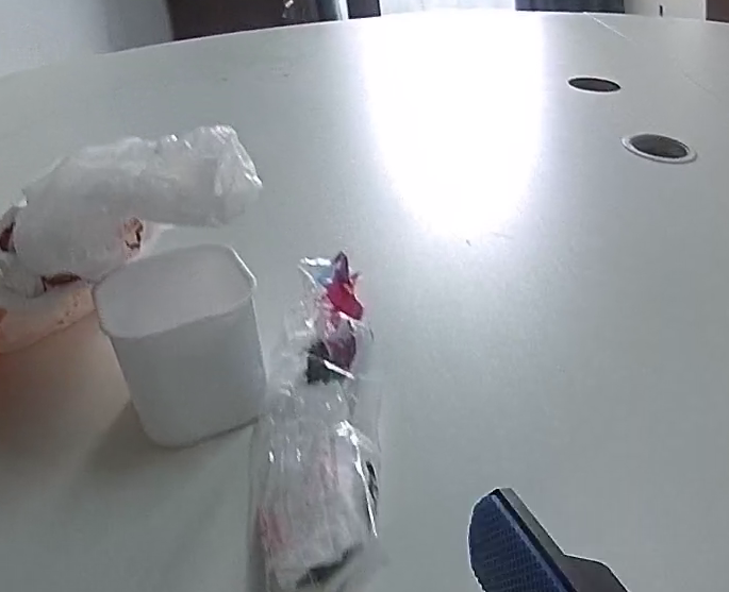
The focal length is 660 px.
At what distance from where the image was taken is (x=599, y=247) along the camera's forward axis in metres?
0.375

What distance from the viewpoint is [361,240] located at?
397 mm

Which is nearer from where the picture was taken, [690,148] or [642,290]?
[642,290]

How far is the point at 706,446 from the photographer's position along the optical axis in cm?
23.8

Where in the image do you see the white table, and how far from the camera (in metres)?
(639, 389), 0.271 metres

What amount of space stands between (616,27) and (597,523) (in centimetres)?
97.3

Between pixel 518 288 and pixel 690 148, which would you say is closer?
pixel 518 288

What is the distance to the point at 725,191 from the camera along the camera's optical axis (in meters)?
0.433

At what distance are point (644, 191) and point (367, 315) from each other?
0.792 feet

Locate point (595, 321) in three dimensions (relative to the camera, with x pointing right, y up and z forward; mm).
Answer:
(117, -12, 314)

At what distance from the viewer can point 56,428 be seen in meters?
0.266

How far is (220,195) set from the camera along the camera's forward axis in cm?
21.8

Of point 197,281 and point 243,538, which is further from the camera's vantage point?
point 197,281

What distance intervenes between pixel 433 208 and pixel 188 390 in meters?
0.237

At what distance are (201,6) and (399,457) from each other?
7.894 feet

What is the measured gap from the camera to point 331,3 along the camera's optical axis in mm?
3137

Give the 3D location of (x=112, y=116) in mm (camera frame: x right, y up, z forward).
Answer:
(-289, 216, 709)

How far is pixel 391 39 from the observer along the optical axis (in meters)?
0.906

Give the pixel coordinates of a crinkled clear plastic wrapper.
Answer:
(319, 485)
